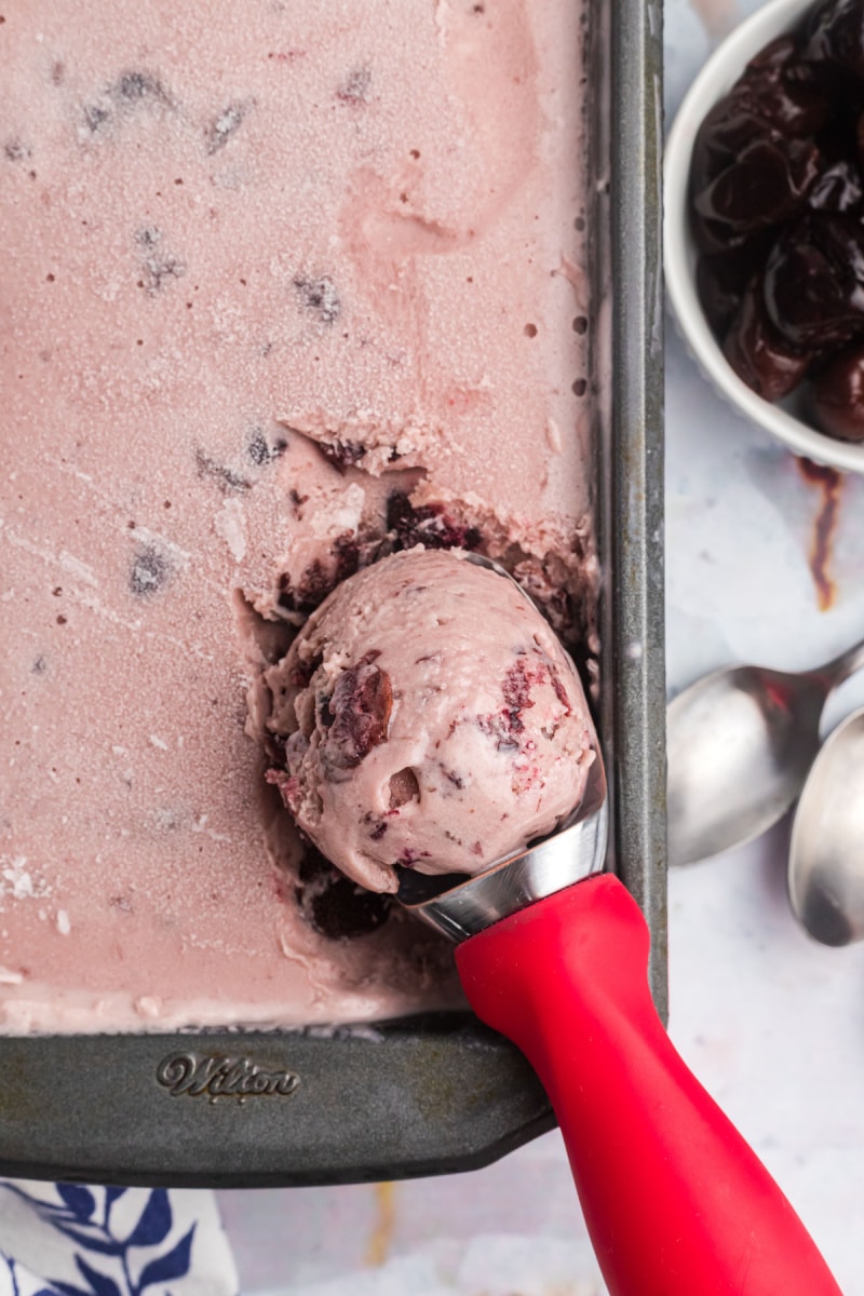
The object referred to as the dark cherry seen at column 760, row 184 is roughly 21 millimeters long.
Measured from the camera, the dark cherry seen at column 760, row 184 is 275 millimeters away.
